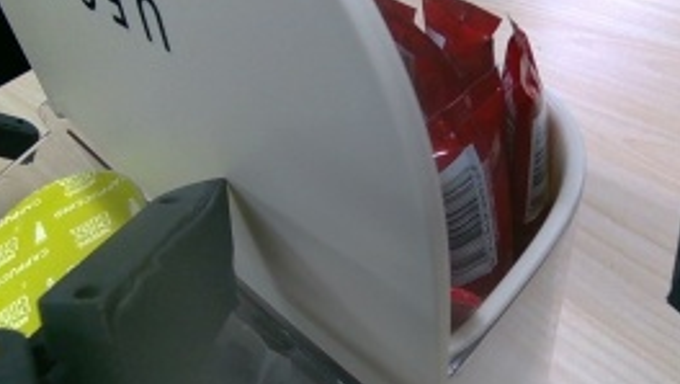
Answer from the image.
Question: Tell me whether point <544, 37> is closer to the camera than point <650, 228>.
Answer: no

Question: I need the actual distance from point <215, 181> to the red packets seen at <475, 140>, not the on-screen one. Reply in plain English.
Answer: Close to 4.8 centimeters.

